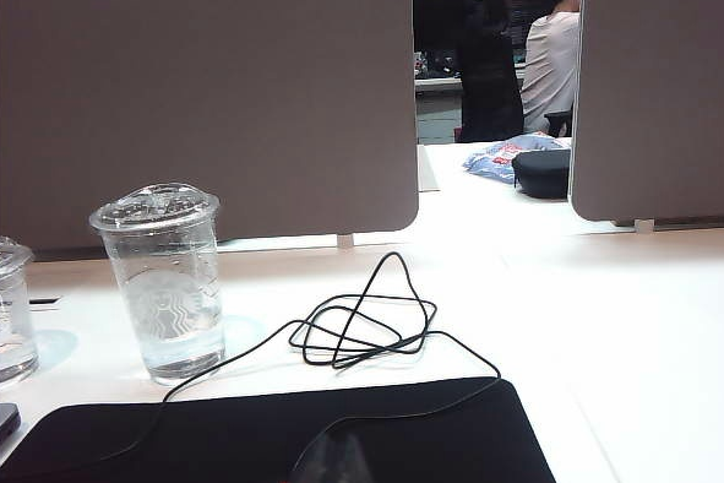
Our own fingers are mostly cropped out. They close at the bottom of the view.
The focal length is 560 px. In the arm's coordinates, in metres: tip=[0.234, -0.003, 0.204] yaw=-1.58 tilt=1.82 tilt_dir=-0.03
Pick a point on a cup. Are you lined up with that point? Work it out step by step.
Cup: pixel (157, 233)
Where the gripper would land if it went straight down: below the image
Gap right in the image: about -0.173 m
Gap up in the image: about 0.317 m
Image right, in the arm's axes = (cos(yaw), sin(yaw)) = (cos(-1.58), sin(-1.58)) = (-0.009, -1.000)
Image up, in the arm's axes = (-sin(yaw), cos(yaw)) = (1.000, -0.009)
Move = gap right * image right + gap up * image up = -0.173 * (-0.009, -1.000) + 0.317 * (1.000, -0.009) = (0.319, 0.170) m
Target = tip + move = (0.234, -0.003) + (0.319, 0.170) = (0.553, 0.167) m
Distance to move = sqrt(0.319^2 + 0.170^2) = 0.361 m
Lined up (within 0.02 m)? 0.361 >= 0.02, so no
